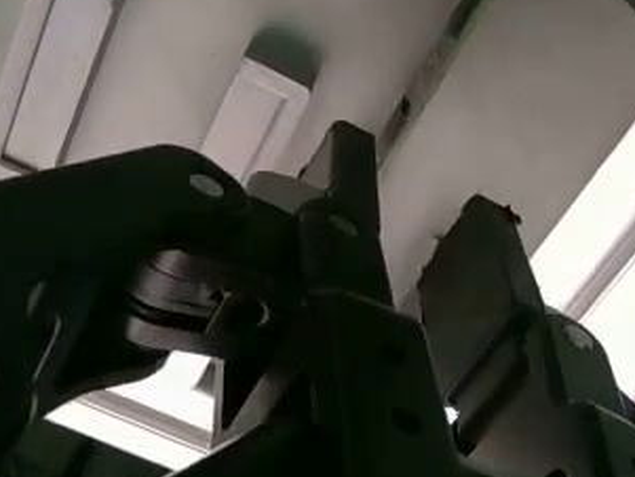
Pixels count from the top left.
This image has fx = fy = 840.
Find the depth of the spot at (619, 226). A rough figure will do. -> 0.22 meters
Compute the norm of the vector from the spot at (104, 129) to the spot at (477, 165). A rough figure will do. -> 0.09 meters
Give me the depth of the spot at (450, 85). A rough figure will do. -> 0.20 meters
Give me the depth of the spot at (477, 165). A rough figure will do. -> 0.21 meters
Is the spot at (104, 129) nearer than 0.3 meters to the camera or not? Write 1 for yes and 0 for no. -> 1
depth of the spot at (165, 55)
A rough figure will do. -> 0.20 meters
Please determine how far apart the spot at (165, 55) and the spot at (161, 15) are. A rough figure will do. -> 0.01 meters
